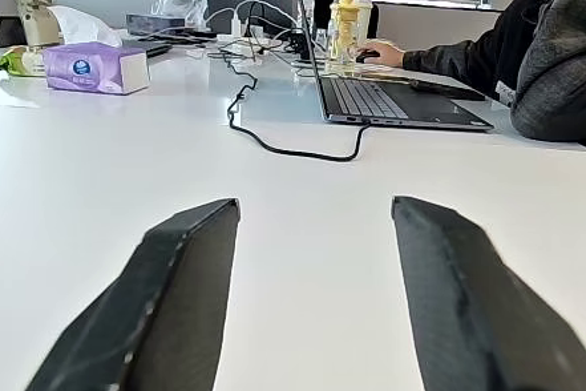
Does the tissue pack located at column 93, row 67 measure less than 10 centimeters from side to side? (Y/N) Y
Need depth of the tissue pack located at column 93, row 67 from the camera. Looks like 64.7 centimeters.
